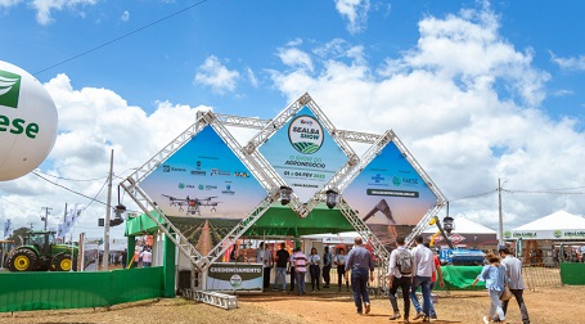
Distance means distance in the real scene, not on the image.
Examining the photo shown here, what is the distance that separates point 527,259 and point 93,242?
31.7 metres

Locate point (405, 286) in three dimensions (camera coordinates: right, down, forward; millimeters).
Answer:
(2500, 2749, 11538)

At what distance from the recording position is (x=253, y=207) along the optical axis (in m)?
17.4

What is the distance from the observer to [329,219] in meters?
18.9

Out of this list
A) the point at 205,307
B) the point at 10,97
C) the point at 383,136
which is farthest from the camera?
the point at 383,136

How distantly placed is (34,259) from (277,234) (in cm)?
1266

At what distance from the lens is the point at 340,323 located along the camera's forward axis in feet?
36.8

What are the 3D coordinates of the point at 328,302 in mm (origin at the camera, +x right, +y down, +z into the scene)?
(1059, 4156, 15281)

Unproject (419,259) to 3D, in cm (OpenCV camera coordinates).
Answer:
(284, 218, 1170)

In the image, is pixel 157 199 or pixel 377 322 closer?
pixel 377 322

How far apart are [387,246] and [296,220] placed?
3836mm

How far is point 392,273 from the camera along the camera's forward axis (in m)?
11.6

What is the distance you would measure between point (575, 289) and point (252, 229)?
13882mm

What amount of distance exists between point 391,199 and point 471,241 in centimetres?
3307

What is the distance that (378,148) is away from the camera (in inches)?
781

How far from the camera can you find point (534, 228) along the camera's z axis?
35133mm

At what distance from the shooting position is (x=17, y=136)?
9.14 meters

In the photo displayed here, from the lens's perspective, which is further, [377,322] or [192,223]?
[192,223]

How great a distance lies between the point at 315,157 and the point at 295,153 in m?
0.82

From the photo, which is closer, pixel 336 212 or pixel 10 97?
pixel 10 97

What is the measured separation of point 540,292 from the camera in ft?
67.4

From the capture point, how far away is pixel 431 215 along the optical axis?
20.6 meters

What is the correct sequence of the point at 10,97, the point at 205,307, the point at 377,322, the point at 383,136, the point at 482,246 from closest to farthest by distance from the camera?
the point at 10,97 < the point at 377,322 < the point at 205,307 < the point at 383,136 < the point at 482,246
